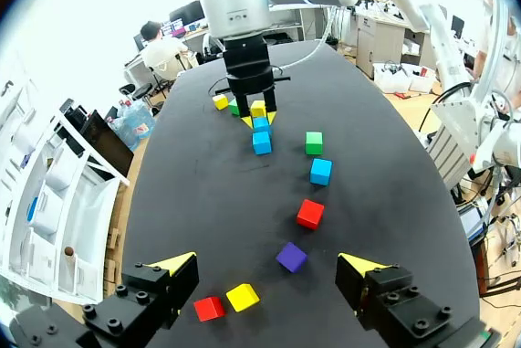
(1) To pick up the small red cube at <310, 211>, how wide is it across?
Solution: 3.2 cm
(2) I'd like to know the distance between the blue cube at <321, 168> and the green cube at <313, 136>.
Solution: 7.1 cm
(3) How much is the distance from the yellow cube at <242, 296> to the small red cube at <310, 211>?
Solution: 14.9 cm
